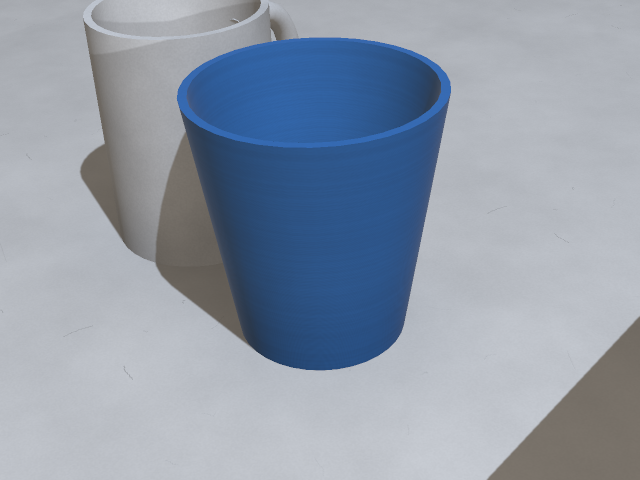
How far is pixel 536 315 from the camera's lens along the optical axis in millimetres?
340

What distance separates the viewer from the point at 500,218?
0.40 m

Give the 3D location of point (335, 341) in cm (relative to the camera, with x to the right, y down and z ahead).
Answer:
(0.5, 3.4, 30.9)

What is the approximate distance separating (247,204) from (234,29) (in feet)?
0.27

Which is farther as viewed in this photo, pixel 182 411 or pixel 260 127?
pixel 260 127

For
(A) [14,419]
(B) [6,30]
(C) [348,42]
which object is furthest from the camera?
(B) [6,30]

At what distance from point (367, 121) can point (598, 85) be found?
22.7 centimetres

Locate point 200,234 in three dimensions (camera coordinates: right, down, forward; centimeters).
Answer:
(-4.7, -0.2, 36.6)

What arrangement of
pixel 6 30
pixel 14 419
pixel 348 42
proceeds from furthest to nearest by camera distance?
pixel 6 30, pixel 348 42, pixel 14 419

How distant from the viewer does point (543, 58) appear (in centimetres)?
54.7

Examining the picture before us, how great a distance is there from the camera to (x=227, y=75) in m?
0.32

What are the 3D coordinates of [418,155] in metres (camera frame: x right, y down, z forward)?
(0.029, -0.025, 0.277)

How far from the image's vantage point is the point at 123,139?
0.35 meters

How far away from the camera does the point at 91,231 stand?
1.311 feet

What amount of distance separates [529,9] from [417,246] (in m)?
0.36

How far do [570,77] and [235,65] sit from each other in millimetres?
265

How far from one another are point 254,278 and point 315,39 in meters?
0.09

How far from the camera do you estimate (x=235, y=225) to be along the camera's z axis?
28.8 centimetres

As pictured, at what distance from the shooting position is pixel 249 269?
298mm

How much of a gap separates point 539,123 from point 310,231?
23.4 centimetres

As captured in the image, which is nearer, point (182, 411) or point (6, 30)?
point (182, 411)

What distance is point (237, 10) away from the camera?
0.38 meters
